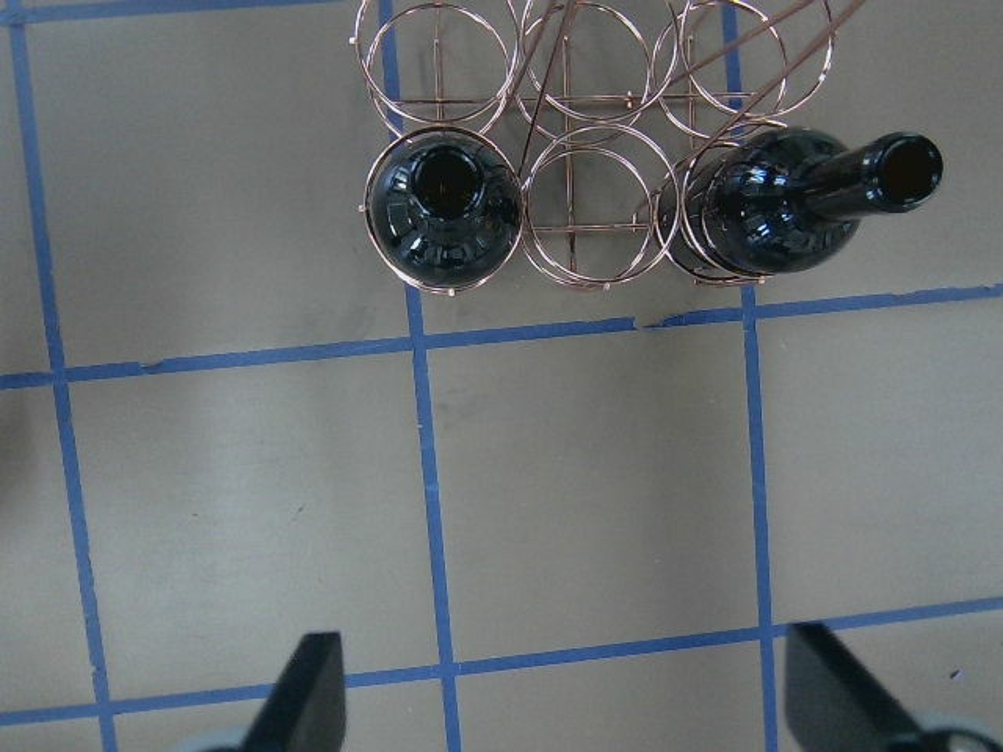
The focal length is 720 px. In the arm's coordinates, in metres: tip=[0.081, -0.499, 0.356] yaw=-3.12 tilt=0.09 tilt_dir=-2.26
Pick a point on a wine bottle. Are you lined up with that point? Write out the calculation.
Wine bottle: at (785, 196)
Where the gripper would land: (495, 444)
Offset right in the image ≈ 0.129 m
Offset up in the image ≈ 0.134 m
Image right, in the arm's axes = (cos(yaw), sin(yaw)) = (cos(-3.12), sin(-3.12)) = (-1.000, -0.022)
Image up, in the arm's axes = (-sin(yaw), cos(yaw)) = (0.022, -1.000)
Move = offset right * image right + offset up * image up = 0.129 * (-1.000, -0.022) + 0.134 * (0.022, -1.000) = (-0.126, -0.137) m
Goal = tip + move = (0.081, -0.499) + (-0.126, -0.137) = (-0.045, -0.636) m
Distance to move = sqrt((-0.126)^2 + (-0.137)^2) = 0.186 m
Lined up (within 0.02 m)? 0.186 >= 0.02, so no
